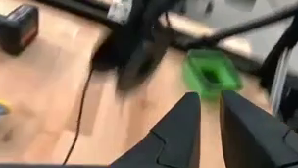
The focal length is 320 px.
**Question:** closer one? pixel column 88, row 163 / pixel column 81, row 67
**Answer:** pixel column 88, row 163

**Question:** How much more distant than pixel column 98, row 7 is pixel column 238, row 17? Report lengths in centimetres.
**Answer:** 221.7 centimeters

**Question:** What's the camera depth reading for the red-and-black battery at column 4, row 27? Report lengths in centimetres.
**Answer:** 55.9 centimeters

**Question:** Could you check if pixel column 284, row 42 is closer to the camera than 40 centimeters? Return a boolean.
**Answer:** false

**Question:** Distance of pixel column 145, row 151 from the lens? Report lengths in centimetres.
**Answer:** 6.7 centimeters

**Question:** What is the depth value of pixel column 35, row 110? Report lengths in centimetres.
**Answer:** 52.7 centimeters

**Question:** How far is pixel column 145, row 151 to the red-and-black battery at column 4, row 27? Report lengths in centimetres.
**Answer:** 56.1 centimeters

